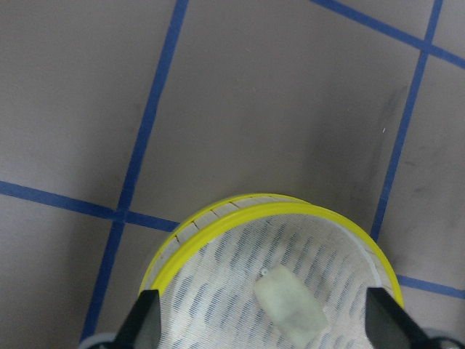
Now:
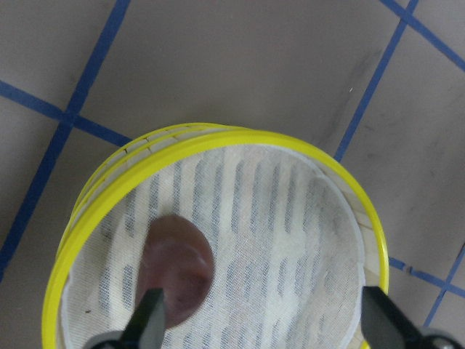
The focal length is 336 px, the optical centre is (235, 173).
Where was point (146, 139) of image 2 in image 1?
[193, 222]
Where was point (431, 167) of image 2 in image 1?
out of view
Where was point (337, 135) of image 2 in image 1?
[379, 177]
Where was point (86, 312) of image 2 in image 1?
out of view
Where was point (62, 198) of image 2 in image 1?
[124, 290]
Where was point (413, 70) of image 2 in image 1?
[445, 97]
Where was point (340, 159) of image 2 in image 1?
[386, 201]
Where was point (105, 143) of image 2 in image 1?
[157, 232]
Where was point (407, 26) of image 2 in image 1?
[429, 56]
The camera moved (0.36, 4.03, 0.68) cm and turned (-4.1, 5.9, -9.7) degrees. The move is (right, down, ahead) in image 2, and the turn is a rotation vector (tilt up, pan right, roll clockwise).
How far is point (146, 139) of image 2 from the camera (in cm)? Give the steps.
Match in image 1: (193, 222)
Lens distortion: small
Corrected for the turn = (193, 222) rotated by (4.1, -5.9, 9.7) degrees = (152, 188)
Parallax in y = 188 - 139 = 49 px
Pixels from centre = 188 - 173 = 15 px
Depth = (focal length * move down - pixels from centre * move ahead) / parallax = (336 * 4.03 - 15 * 0.68) / 49 = (1354.08 - 10.2) / 49 = 1343.88 / 49 = 27.4 cm
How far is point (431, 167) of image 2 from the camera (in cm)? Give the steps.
Match in image 1: out of view, so can't triangulate
Depth ≈ 39.7 cm
